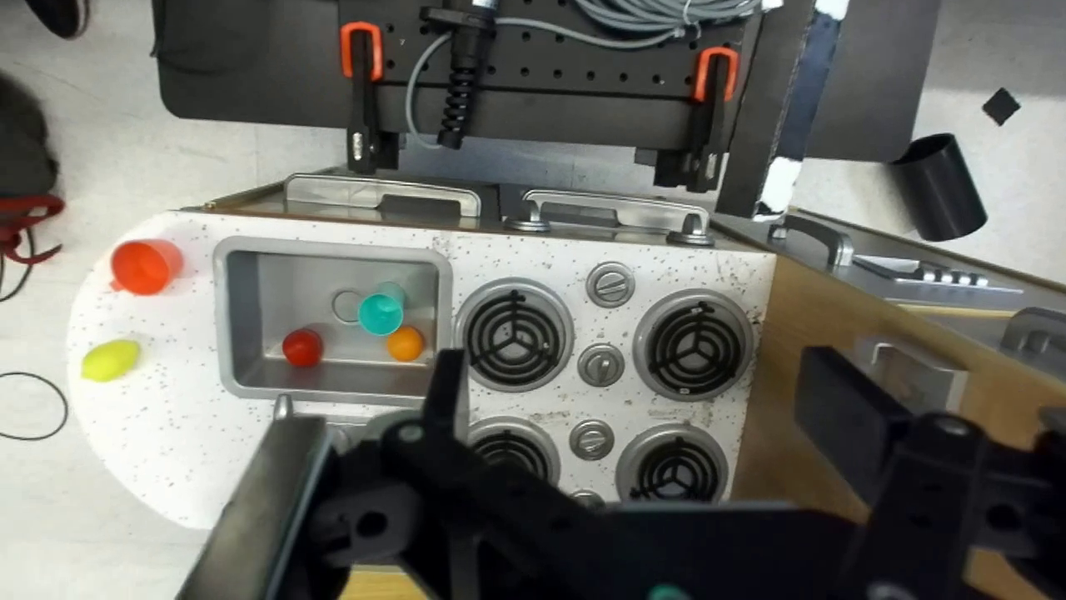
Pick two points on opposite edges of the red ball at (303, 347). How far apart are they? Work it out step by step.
True size ≈ 4.5 cm
Endpoints: (281, 347), (322, 347)
Apparent size = 322 - 281 = 41 px
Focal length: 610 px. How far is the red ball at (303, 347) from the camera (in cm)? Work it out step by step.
Distance from the camera = focal length × true size / apparent size = 610 × 4.5 / 41 = 67.0 cm
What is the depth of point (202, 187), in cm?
113.0
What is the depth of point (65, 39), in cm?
105.3
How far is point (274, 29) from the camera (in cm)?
45.2
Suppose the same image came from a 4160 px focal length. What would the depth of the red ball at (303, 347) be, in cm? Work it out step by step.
Distance from the camera = focal length × true size / apparent size = 4160 × 4.5 / 41 = 456.6 cm
